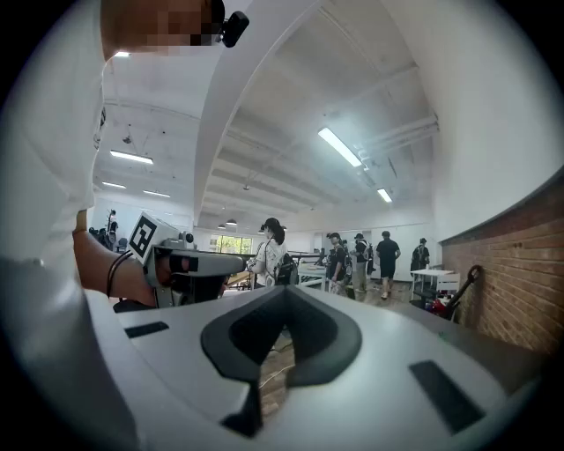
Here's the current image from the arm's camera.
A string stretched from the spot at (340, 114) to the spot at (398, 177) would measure 8.4 feet.
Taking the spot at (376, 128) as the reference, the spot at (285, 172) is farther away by 8.1 feet.
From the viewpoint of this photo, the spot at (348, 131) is 6.7 feet away.
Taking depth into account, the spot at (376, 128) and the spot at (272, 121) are 6.2 feet apart.
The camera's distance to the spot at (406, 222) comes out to 13.0 feet.
